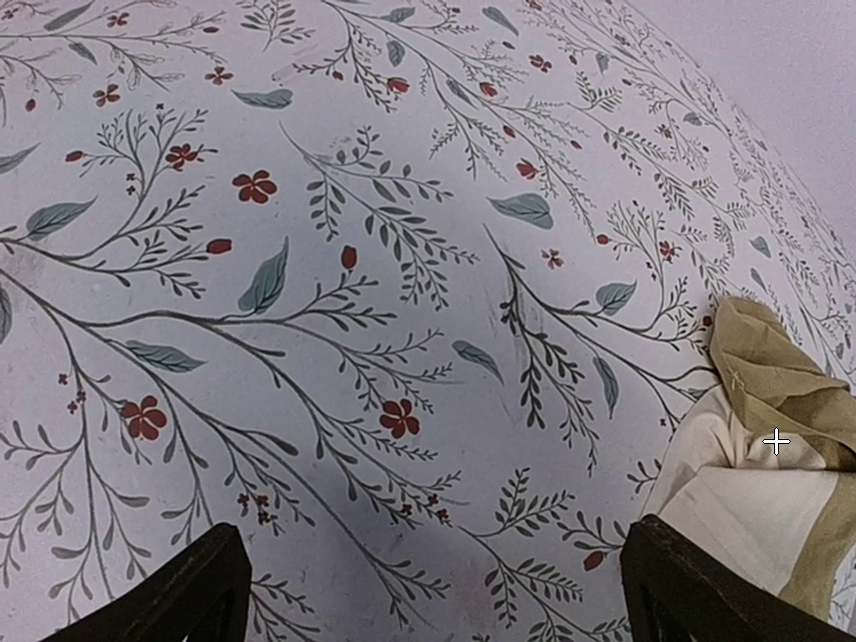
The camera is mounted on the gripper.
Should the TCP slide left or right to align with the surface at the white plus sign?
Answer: right
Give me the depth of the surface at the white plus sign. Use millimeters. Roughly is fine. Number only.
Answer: 189
